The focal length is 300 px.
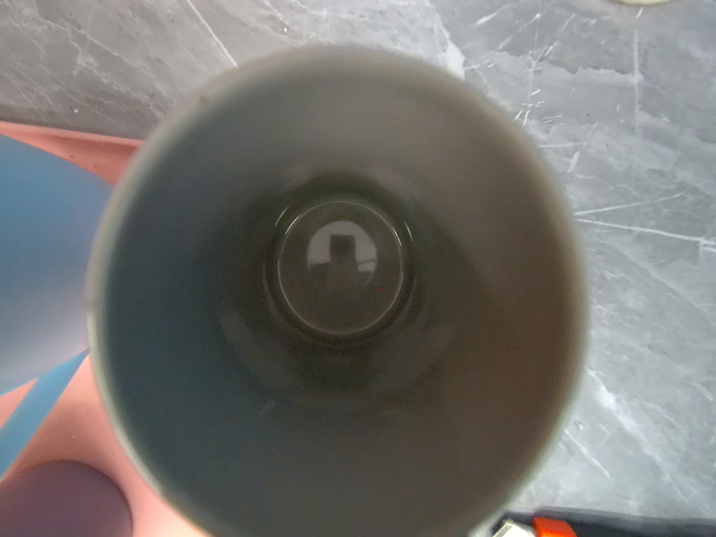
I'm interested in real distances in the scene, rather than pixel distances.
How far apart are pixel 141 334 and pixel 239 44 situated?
6.09 inches

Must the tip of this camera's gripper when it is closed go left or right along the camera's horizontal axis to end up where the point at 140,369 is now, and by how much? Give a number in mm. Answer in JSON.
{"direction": "left", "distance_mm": 35}

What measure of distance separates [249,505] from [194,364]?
0.099ft

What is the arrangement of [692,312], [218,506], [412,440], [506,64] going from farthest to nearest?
[692,312] > [506,64] > [412,440] > [218,506]

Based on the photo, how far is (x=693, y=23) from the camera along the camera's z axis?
0.543 feet

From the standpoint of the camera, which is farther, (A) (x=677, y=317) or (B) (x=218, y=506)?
(A) (x=677, y=317)

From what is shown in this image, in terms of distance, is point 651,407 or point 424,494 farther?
point 651,407

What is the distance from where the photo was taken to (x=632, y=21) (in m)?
0.163

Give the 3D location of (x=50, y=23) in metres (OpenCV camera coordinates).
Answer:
(-0.156, -0.117, 0.144)

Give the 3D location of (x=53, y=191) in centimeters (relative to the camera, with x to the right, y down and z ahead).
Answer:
(-9.8, -2.3, 9.3)

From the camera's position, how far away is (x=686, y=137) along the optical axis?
0.171m

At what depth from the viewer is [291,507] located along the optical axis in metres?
0.061

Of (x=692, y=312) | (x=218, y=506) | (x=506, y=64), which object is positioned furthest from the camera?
(x=692, y=312)

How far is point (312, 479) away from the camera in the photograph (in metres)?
0.068

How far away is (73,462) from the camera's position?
0.161 m

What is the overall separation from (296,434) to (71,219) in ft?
0.322

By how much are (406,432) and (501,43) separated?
18.3 cm

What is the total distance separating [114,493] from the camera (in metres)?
0.161

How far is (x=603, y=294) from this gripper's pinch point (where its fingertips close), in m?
0.168

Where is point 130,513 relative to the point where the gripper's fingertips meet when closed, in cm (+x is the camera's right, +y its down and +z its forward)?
(-12.2, 7.9, 7.0)

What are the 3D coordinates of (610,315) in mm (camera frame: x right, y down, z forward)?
(144, 25, 178)

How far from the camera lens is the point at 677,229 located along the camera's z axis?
176 mm

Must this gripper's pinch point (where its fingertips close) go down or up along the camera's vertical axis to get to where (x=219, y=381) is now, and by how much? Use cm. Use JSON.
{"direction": "up", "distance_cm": 2.1}

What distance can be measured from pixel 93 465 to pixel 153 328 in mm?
173

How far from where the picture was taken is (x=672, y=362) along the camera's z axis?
0.183 meters

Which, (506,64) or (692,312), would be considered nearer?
(506,64)

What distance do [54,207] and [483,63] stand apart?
0.196 meters
